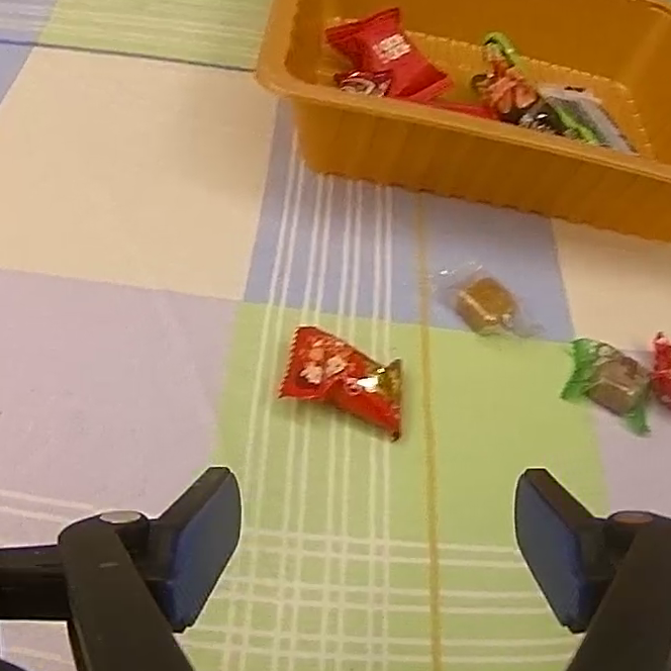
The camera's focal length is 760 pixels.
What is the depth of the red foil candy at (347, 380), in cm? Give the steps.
Actual size ≈ 4.4 cm
Edge pixels: (289, 358), (400, 400)
Apparent size = √((400 − 289)² + (400 − 358)²) = 119 px
Distance from the camera = focal length × actual size ÷ apparent size = 760 × 4.4 ÷ 119 = 28.1 cm
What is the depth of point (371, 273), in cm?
33.7
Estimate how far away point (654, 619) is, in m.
0.07
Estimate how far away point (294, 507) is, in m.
0.25
